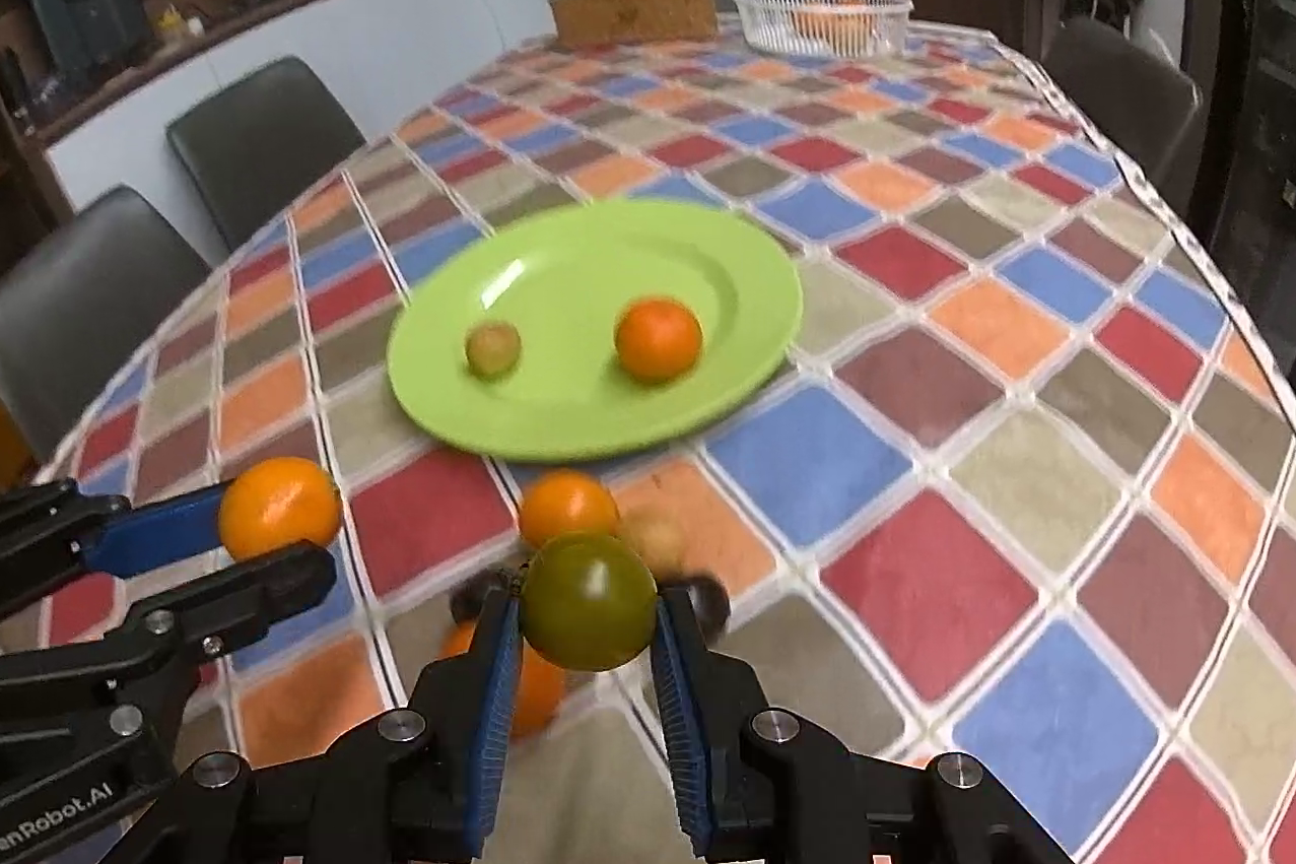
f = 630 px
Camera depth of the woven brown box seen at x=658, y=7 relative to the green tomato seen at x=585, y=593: farther.
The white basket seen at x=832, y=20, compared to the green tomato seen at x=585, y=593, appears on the right side in the image.
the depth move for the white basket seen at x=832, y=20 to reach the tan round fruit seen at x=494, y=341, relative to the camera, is closer
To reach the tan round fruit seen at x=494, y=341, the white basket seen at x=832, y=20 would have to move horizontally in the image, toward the left.
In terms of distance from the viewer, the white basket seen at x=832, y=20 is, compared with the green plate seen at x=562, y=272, farther.
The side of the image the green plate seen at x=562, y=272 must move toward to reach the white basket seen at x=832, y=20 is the right.
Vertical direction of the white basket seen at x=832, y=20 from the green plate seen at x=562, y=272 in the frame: up
